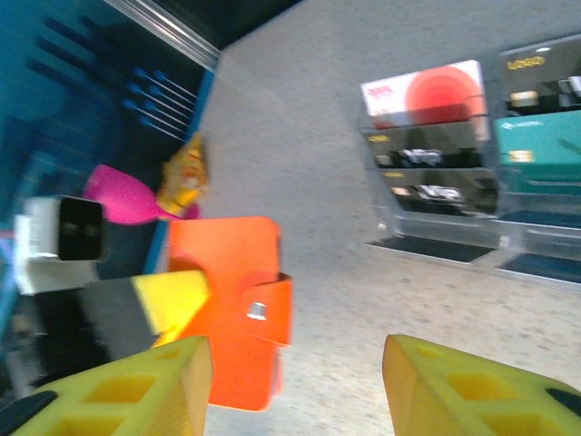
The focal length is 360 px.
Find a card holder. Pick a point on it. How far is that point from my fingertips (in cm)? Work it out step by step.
Where the fingertips would meet: at (297, 353), depth ~ 9.3 cm
Card holder: at (231, 310), depth ~ 20.1 cm
Ahead = object depth - fingertip depth = 20.1 - 9.3 = 10.8 cm
Right of the fingertips ~ -3.5 cm
Down from the fingertips ~ 1.5 cm
Straight-line distance = sqrt(ahead**2 + right**2 + down**2) = sqrt(10.8**2 + (-3.5)**2 + 1.5**2) = 11.5 cm
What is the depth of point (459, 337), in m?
0.271
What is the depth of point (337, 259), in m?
0.379
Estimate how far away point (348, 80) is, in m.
0.456
